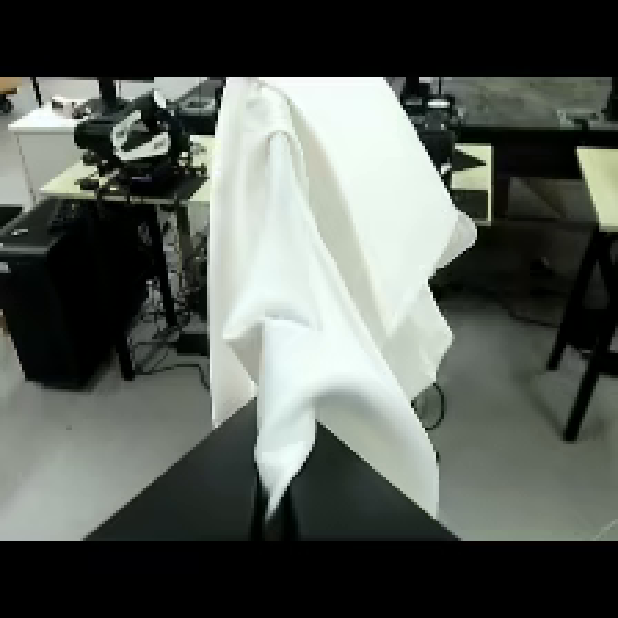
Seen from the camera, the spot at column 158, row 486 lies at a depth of 15.9 cm.
